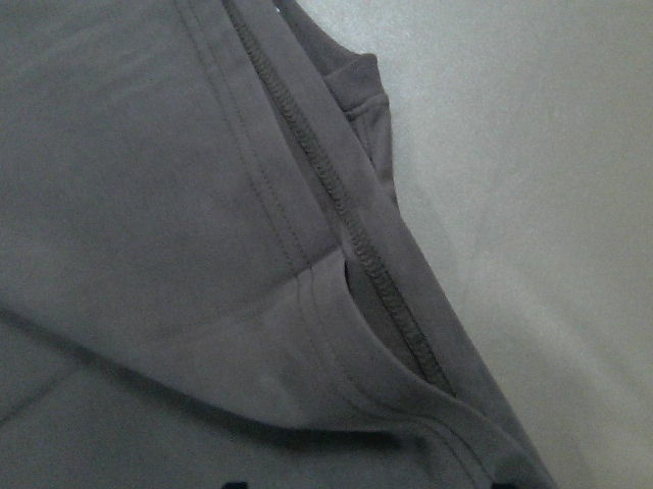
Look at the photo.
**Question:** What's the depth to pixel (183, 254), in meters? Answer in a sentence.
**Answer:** Measured from the camera, pixel (183, 254) is 0.188 meters away.

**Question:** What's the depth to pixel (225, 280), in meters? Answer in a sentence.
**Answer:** Measured from the camera, pixel (225, 280) is 0.182 meters away.

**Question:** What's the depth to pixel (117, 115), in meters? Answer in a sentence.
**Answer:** Measured from the camera, pixel (117, 115) is 0.207 meters away.

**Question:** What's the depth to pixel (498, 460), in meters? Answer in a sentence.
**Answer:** Measured from the camera, pixel (498, 460) is 0.145 meters away.

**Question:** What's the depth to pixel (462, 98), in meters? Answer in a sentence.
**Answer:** Measured from the camera, pixel (462, 98) is 0.186 meters away.

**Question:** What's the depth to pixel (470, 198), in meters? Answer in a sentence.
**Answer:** Measured from the camera, pixel (470, 198) is 0.177 meters away.

